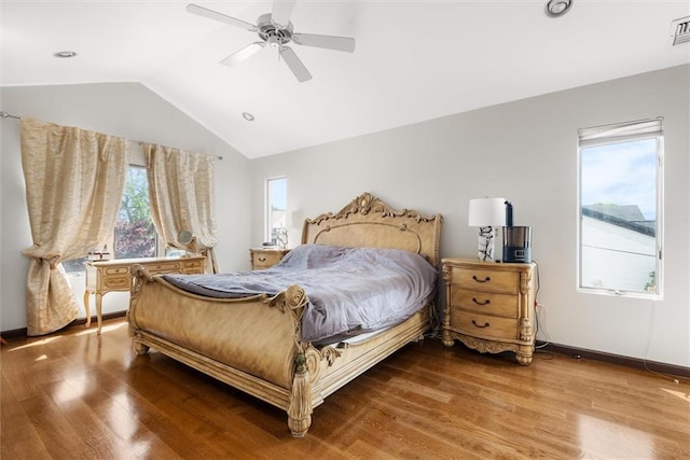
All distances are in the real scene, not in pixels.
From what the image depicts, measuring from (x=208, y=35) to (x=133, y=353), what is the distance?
3.25 meters

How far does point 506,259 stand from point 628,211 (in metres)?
1.12

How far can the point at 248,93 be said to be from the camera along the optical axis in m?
4.00

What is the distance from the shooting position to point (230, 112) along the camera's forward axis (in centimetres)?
455

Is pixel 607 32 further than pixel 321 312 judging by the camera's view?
Yes

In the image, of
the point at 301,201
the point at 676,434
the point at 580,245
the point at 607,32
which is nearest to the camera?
the point at 676,434

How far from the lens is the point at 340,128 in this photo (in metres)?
4.26

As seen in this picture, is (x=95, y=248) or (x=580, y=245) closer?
(x=580, y=245)

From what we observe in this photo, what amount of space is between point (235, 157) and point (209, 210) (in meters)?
1.13

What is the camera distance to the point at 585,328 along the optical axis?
9.23 ft

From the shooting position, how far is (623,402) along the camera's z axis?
2.08 m

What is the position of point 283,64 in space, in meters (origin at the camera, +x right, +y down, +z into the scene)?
(-0.67, -1.79, 3.36)

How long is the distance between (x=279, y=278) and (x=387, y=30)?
7.86 feet

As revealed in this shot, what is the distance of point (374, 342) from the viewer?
2.36 m

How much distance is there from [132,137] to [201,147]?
95cm

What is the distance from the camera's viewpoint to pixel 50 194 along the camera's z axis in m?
3.50

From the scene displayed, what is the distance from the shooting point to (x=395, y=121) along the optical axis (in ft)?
12.6

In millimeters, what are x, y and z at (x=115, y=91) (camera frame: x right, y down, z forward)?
(-3000, -1821, 4086)

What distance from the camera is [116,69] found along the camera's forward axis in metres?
3.71

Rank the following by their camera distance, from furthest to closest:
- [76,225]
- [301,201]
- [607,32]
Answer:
[301,201] → [76,225] → [607,32]

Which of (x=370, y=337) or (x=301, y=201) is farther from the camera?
(x=301, y=201)

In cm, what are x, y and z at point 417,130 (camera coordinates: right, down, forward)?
(88, -120, 377)

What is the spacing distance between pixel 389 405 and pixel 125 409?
5.51 feet
